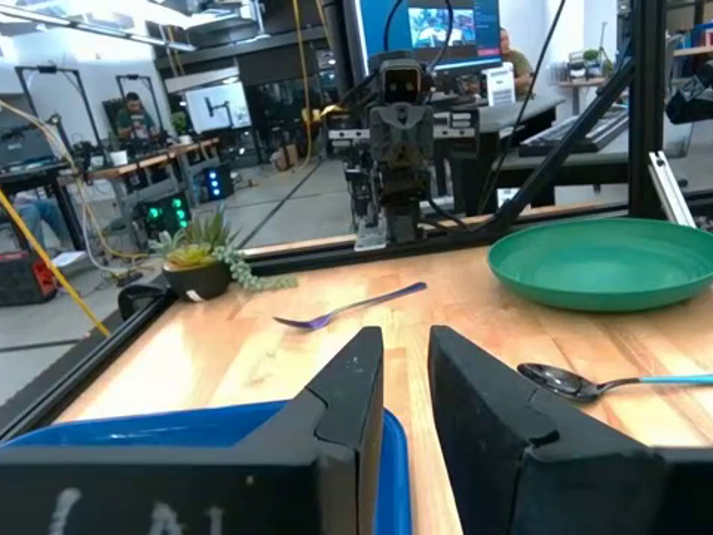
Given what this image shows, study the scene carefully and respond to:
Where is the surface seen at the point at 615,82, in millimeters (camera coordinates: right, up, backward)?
(360, 257, -660)

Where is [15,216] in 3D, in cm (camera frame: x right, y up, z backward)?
(-80.7, 12.1, -113.7)

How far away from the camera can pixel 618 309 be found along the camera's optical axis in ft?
1.533

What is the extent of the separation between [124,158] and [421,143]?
4.748 metres

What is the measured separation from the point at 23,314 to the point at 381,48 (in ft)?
11.642

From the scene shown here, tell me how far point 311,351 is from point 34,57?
5601 mm

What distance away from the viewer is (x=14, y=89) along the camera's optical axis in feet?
15.130

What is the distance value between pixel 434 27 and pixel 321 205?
11.637 feet

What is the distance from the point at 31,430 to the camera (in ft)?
1.444

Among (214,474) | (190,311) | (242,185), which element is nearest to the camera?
(214,474)

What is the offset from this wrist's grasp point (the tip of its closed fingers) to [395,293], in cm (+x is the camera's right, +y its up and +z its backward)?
(4.0, -1.4, -51.5)

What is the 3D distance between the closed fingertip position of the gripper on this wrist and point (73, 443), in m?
0.412

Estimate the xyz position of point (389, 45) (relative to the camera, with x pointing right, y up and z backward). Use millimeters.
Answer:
(80, 531, -1150)

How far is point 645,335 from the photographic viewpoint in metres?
0.436

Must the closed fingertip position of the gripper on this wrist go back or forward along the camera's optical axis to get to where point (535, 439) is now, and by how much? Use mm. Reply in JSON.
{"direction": "back", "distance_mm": 50}

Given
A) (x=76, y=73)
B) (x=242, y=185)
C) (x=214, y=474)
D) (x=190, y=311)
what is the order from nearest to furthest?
(x=214, y=474)
(x=190, y=311)
(x=76, y=73)
(x=242, y=185)

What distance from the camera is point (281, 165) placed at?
585.2 cm

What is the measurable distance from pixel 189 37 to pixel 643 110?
5.581 m

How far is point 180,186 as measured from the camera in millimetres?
5260

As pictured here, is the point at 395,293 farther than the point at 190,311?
No

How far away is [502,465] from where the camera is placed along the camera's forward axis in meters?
0.065

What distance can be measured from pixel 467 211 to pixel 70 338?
273.2 centimetres

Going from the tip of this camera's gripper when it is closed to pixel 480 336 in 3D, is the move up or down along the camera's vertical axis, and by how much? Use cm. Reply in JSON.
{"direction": "down", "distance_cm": 5.0}

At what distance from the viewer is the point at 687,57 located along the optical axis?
15.111ft

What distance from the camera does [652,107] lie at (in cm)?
65.6

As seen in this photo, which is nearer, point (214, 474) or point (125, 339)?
point (214, 474)

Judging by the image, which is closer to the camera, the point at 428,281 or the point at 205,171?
the point at 428,281
